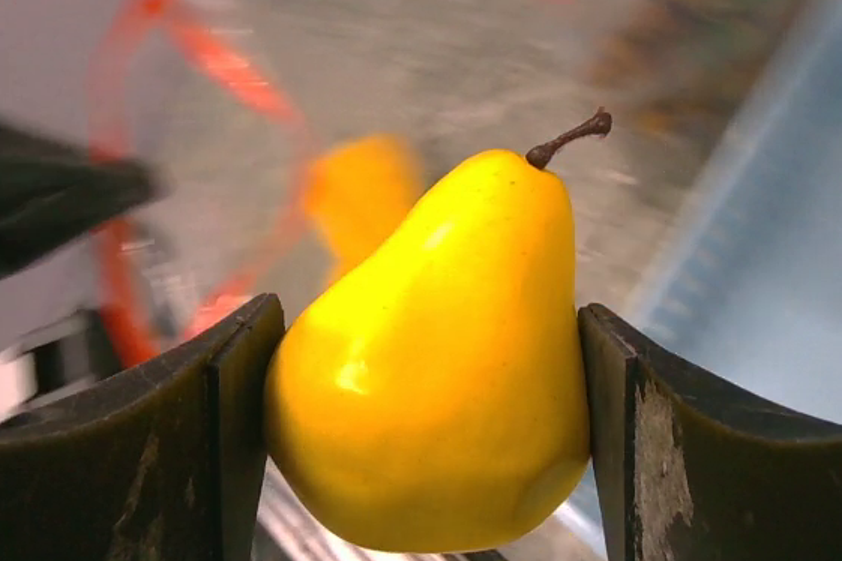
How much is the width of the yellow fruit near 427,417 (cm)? ~5.9 centimetres
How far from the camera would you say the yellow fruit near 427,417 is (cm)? ~10.5 centimetres
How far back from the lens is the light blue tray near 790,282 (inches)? ~13.1 inches
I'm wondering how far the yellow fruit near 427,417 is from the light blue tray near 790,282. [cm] ~29.7 centimetres
